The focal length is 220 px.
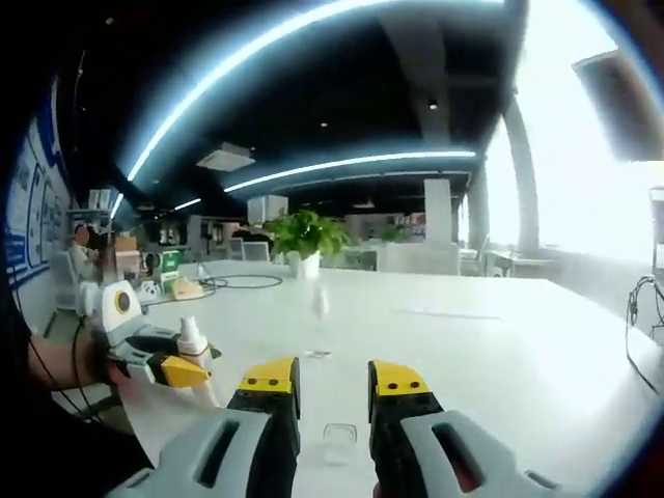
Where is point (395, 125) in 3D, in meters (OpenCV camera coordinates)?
(0.794, -1.962, 2.792)

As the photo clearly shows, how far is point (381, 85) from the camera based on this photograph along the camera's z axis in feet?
6.50

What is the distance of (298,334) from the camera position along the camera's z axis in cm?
40.8

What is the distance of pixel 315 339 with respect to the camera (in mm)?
386

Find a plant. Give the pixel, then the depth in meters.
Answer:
[304,237], 0.924 meters

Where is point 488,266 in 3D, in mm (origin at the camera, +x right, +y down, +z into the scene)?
(1695, 107, 2166)

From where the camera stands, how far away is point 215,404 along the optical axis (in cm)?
16.8

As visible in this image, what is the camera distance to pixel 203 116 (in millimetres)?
2172

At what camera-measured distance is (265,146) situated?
332.2 cm

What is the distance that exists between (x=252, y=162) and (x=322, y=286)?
3.70 meters

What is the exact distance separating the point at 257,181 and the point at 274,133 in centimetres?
170.2

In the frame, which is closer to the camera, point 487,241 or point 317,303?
point 317,303

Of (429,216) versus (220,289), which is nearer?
(220,289)

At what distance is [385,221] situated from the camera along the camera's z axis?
17.270ft

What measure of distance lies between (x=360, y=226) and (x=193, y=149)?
160.72 inches

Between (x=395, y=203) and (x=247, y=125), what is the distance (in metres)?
3.85

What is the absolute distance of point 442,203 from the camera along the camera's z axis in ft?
15.66

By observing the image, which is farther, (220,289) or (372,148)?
(372,148)
